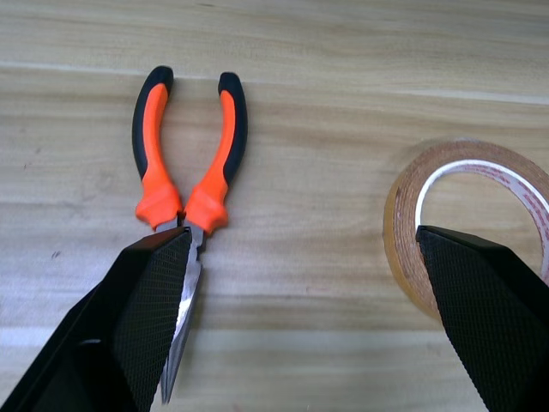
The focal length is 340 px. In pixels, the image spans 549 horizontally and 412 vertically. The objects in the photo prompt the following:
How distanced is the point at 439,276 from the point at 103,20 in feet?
0.746

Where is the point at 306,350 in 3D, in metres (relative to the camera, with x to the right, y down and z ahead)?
(0.017, 0.067, 0.156)

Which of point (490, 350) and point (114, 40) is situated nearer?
point (490, 350)

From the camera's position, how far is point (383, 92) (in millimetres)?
206

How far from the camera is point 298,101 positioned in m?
0.198

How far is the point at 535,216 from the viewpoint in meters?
0.189

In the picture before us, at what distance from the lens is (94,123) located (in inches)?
7.10

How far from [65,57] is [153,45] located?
1.95 inches

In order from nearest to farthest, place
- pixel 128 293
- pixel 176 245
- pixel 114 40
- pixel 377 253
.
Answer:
pixel 128 293
pixel 176 245
pixel 377 253
pixel 114 40

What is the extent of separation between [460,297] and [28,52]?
0.241 meters

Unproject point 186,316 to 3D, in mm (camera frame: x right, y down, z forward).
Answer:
(-37, 48, 148)

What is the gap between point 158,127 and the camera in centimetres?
17.0

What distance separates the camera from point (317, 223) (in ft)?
0.576

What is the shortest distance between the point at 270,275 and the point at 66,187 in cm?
11.1

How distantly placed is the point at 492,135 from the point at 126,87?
219mm

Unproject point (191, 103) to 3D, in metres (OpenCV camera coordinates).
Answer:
(-0.044, -0.058, 0.189)

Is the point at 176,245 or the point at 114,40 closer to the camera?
the point at 176,245

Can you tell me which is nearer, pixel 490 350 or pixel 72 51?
pixel 490 350

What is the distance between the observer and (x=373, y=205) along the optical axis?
18.2 centimetres

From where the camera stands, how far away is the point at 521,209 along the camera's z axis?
0.190 meters

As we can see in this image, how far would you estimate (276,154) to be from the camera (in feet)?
0.608

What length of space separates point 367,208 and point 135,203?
0.120 m

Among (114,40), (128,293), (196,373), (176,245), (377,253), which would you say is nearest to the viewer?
(128,293)
